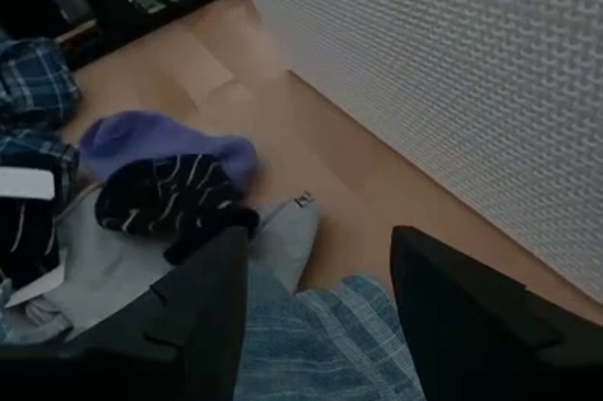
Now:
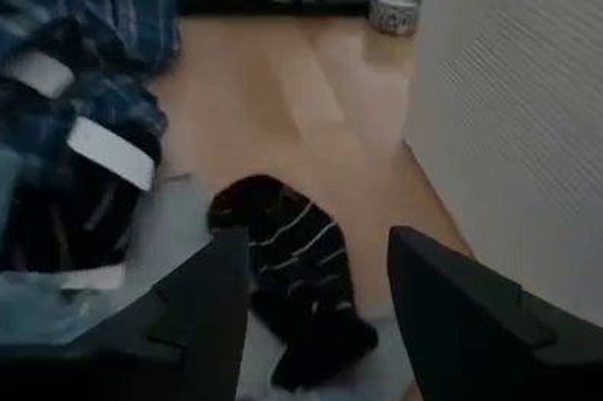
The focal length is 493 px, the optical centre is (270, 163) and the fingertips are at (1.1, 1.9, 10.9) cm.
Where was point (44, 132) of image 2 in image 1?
out of view
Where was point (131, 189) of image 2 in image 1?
[39, 203]
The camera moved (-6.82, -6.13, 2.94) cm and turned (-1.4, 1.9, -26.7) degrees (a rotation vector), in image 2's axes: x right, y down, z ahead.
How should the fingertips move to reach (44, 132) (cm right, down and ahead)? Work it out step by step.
Match in image 1: out of view, so can't triangulate
Estimated depth ≈ 27.7 cm
Right of the camera = (x - centre x) · depth / focal length = (44 - 270) · 27.7 / 493 = -12.7 cm
Down from the camera = (y - centre y) · depth / focal length = (132 - 163) · 27.7 / 493 = -1.7 cm
From the fingertips = (right, down, depth) - fingertips = (-12.7, -1.7, 27.7) - (1.1, 1.9, 10.9) = (-13.8, -3.6, 16.8) cm
If I closed now, would that point be between the fingertips? no
